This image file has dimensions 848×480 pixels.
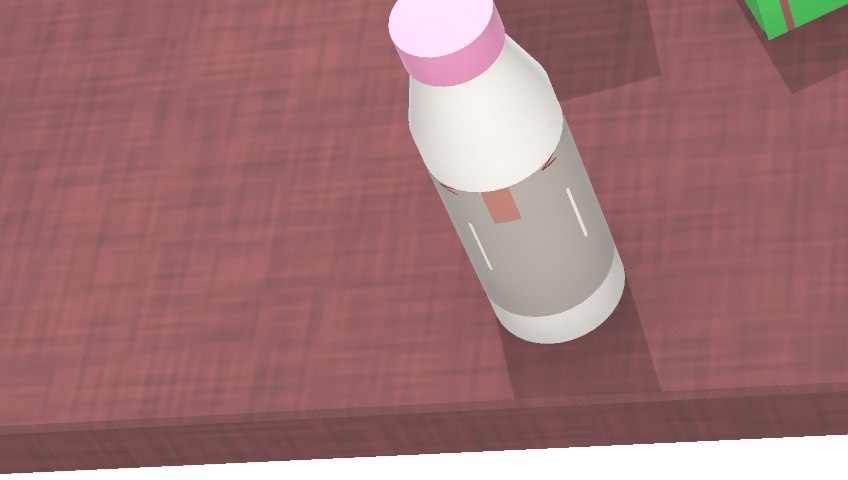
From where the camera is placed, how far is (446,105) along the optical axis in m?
0.775

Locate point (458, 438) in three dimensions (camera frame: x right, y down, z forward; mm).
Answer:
(11, 62, 867)

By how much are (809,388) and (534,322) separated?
8.7 cm

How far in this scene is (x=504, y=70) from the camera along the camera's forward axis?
77.4cm

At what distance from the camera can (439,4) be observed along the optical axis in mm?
769

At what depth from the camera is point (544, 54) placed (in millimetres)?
926

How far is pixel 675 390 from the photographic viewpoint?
2.733 feet

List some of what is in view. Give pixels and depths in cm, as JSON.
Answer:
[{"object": "bottle", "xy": [507, 170], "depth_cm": 78.9}]

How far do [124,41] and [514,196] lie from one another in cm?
23.8

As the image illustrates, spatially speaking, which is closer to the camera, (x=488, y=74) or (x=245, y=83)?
(x=488, y=74)

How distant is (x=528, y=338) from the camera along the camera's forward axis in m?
0.858

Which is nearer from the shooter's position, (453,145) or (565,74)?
(453,145)

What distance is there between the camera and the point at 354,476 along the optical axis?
5.992 ft

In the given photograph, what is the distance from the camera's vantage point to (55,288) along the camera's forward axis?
92.8cm

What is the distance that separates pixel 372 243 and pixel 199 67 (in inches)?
4.36

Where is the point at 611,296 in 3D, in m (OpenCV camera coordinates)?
(0.058, 0.017, 0.853)

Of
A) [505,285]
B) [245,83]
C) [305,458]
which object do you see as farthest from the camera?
[245,83]

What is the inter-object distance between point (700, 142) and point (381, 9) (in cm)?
13.6
